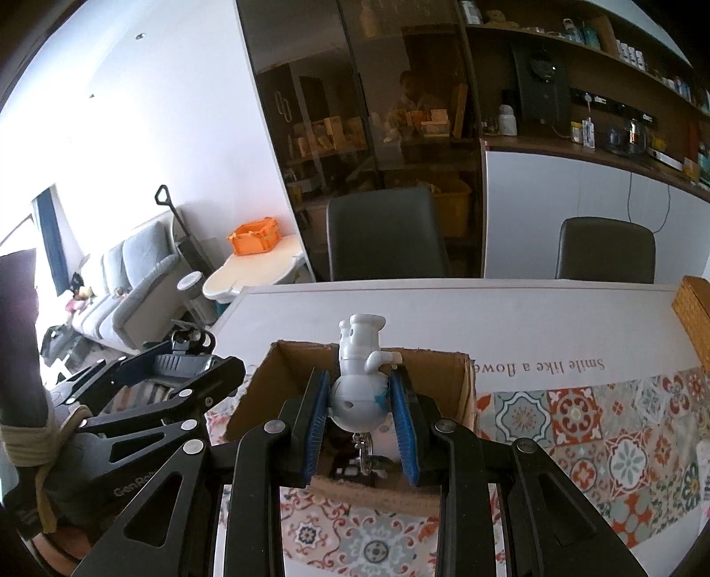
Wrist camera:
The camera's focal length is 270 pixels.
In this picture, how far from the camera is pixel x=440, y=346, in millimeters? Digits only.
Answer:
465
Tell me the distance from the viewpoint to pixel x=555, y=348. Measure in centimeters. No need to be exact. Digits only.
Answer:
39
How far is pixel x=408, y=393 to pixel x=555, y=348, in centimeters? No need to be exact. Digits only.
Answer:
45
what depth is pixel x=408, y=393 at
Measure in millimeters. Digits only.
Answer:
95
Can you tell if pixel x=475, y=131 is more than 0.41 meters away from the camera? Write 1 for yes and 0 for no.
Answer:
1
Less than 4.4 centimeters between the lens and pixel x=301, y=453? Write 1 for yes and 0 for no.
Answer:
0
